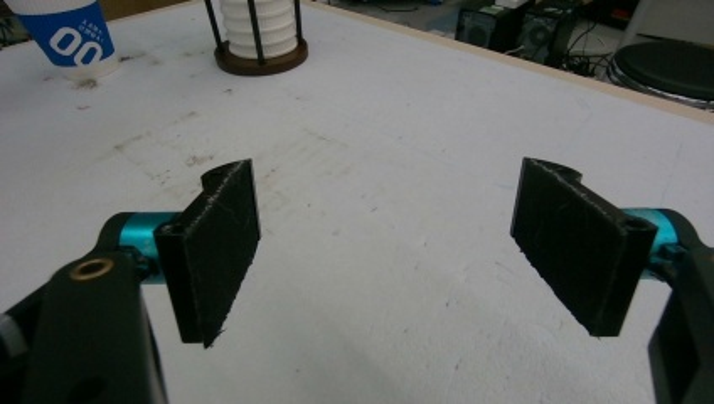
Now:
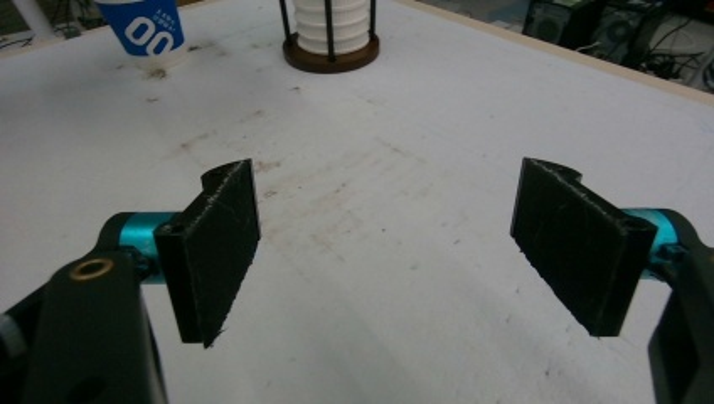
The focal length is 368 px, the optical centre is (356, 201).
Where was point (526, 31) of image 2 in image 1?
[458, 37]
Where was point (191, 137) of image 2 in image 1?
[124, 139]
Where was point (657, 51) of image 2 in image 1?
[573, 52]
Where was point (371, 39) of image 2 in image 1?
[299, 43]
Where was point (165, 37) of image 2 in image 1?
[94, 47]
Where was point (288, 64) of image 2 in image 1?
[221, 69]
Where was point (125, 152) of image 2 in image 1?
[56, 157]
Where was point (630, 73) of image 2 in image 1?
[527, 63]
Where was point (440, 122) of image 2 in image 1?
[362, 112]
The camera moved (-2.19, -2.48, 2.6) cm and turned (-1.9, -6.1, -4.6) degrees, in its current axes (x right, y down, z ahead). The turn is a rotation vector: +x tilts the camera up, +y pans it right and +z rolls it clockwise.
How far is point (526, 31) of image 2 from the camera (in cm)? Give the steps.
Match in image 1: (458, 37)
Lens distortion: small
Corrected for the turn = (458, 37) rotated by (1.9, 6.1, 4.6) degrees = (518, 26)
Disparity in x = 518 − 526 = -8 px, too small to triangulate
Estimated depth ≈ 142.8 cm
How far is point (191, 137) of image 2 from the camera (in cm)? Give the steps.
Match in image 1: (124, 139)
Lens distortion: small
Corrected for the turn = (124, 139) rotated by (1.9, 6.1, 4.6) degrees = (180, 114)
Disparity in y = 114 − 137 = -23 px
Pixels from centre = 114 − 201 = -87 px
Depth = (focal length × move down − pixels from centre × move ahead) / disparity = (368 × (-2.48) − (-87) × 2.6) / (-23) = (-912.64 − (-226.2)) / (-23) = -686.44 / (-23) = 29.8 cm
